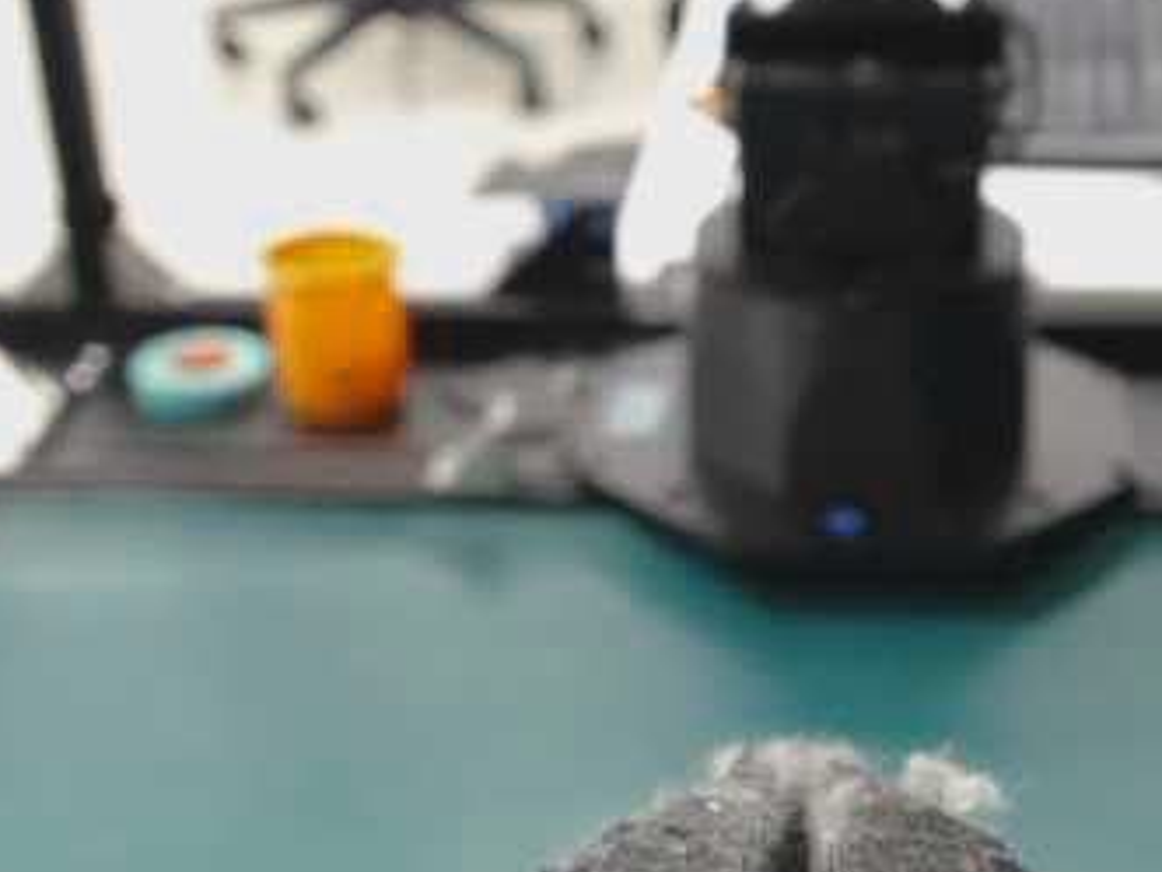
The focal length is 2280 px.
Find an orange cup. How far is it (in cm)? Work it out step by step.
Pixel: (337, 316)
Edge pixels: (271, 330), (407, 330)
Apparent size = 407 - 271 = 136 px
Physical size ≈ 5.1 cm
Depth = focal length · physical size / apparent size = 2280 · 5.1 / 136 = 85.5 cm
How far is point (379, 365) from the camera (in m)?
0.866
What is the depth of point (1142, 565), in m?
0.799
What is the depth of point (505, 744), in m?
0.692
